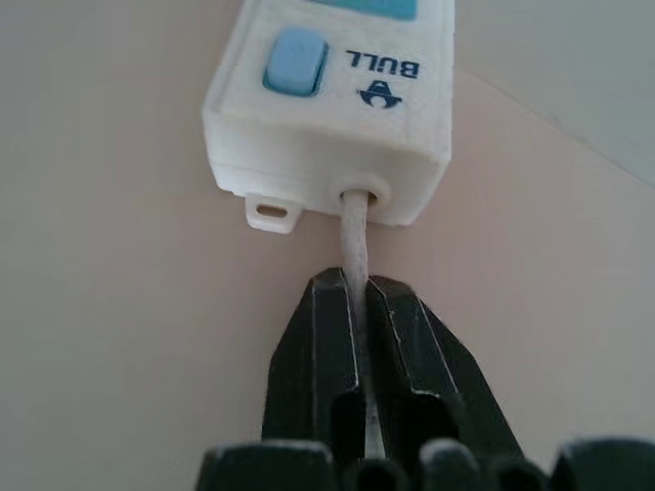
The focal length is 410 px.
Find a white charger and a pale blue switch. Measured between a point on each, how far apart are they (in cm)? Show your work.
White charger: pixel (329, 102), depth ≈ 9.7 cm
Pale blue switch: pixel (294, 71), depth ≈ 9.7 cm
Gap in the image plane ≈ 1.1 cm
Depth gap = 9.7 - 9.7 = 0.0 cm
Distance = sqrt(gap in the image plane^2 + depth gap^2) = sqrt(1.1^2 + 0.0^2) = 1.1 cm
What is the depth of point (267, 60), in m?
0.100
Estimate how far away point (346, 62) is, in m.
0.103
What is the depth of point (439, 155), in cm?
10.5
